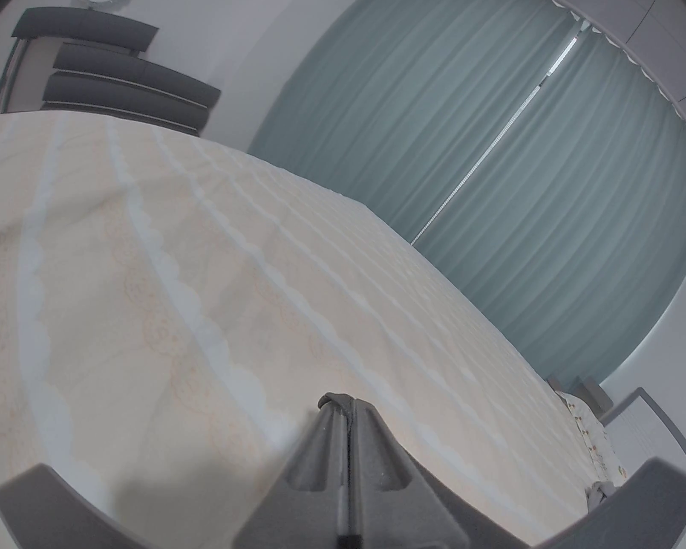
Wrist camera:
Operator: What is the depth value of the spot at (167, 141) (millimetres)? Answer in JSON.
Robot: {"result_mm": 254}
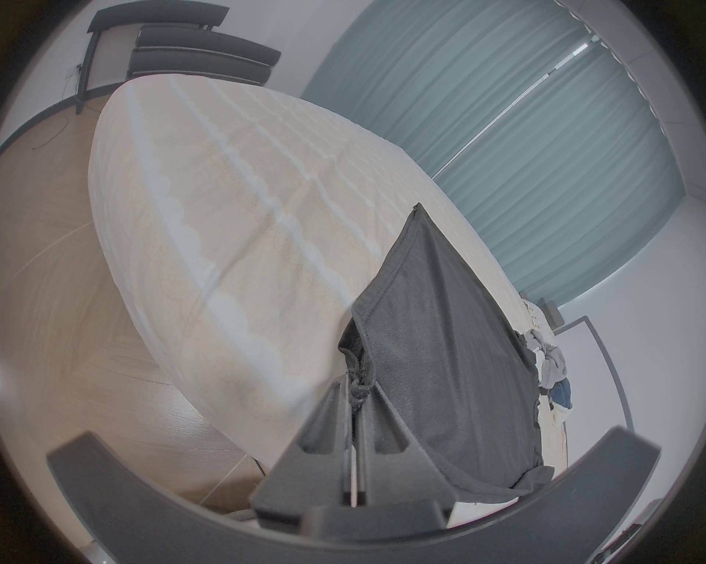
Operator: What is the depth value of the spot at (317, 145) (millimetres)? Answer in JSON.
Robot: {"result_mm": 269}
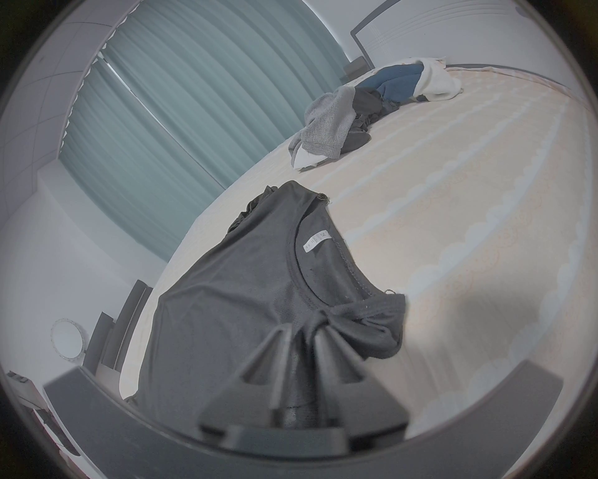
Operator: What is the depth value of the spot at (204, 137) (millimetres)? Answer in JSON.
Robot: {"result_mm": 1217}
